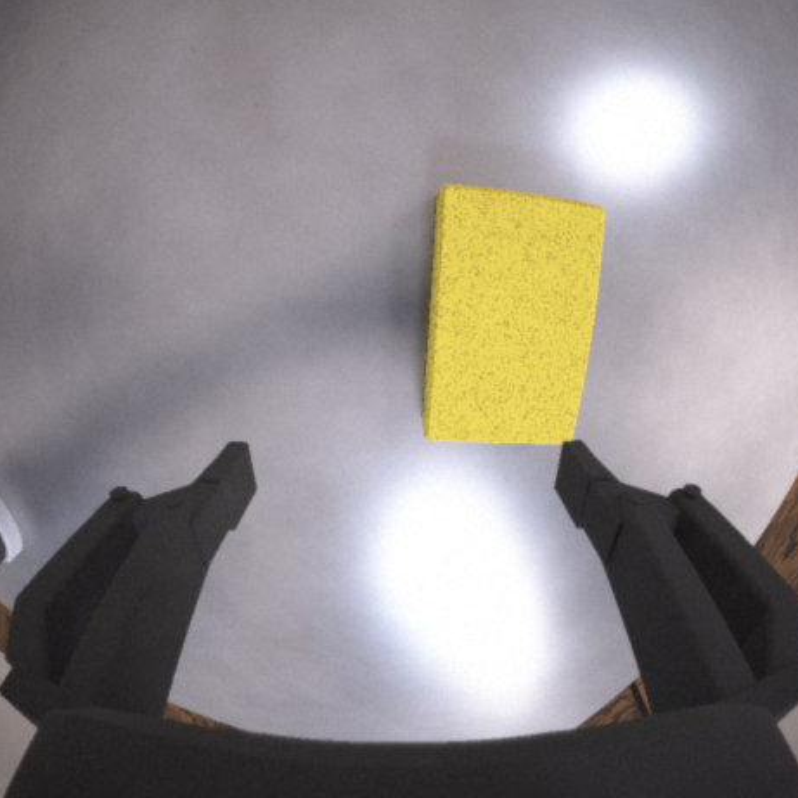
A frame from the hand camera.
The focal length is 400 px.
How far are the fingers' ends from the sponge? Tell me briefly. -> Straight-line range from the fingertips to the sponge: 0.087 meters.
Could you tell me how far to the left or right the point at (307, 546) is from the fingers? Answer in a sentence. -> Measured sideways from the fingers, the position of the point at (307, 546) is 0.059 meters to the left.
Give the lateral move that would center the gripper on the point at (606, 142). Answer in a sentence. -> The horizontal offset in the image from the tool tip to the point at (606, 142) is 0.097 meters to the right.
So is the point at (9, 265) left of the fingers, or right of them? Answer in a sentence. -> Aligning the TCP with the point at (9, 265) requires a shift to the left.
